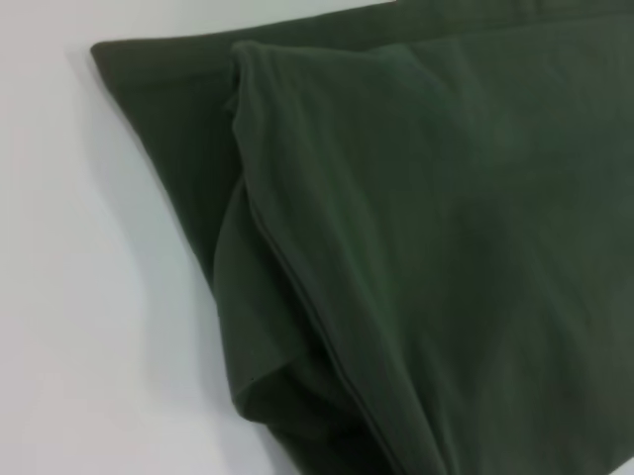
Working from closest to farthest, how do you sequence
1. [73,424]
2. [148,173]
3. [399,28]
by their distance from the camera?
[73,424], [148,173], [399,28]

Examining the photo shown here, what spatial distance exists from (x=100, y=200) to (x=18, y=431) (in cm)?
8.5

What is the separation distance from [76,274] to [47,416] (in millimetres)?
49

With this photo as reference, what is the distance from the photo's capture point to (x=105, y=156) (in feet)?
0.779

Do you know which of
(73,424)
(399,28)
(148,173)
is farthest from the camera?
(399,28)

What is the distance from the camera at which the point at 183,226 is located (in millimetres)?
238

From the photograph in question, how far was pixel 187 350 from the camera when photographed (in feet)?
0.720

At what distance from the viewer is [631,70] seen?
14.66 inches

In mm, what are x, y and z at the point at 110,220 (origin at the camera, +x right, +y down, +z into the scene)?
(-75, -8, 228)

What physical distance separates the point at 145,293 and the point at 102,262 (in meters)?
0.019

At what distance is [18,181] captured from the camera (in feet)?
0.732

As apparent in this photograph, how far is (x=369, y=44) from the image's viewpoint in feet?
1.025

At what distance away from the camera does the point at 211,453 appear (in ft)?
0.685

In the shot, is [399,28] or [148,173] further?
[399,28]

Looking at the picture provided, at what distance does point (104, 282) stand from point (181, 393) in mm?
49

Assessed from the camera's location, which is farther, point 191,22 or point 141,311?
point 191,22

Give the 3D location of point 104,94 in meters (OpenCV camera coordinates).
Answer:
(-0.084, -0.060, 0.250)

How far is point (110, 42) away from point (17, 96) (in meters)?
0.046

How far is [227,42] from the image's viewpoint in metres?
0.279

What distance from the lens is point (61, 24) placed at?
25.5 cm

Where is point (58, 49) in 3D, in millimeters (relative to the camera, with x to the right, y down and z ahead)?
(-103, -79, 250)

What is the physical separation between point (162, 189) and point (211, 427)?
0.308 ft
